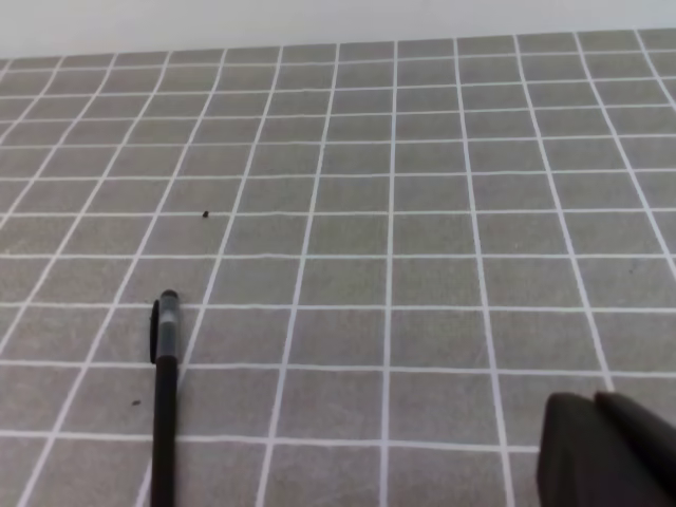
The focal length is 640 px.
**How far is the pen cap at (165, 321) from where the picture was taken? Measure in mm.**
334 mm

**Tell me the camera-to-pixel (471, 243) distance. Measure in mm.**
373 mm

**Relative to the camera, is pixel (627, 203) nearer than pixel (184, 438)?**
no

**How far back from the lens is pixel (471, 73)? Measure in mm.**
516 mm

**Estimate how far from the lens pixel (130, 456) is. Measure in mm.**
287 mm

